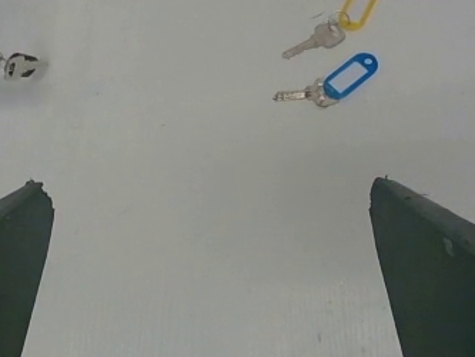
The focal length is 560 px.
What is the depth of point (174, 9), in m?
0.516
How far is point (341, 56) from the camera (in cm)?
44.4
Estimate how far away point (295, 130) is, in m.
0.430
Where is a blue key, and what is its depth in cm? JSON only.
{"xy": [360, 67], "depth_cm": 43.4}
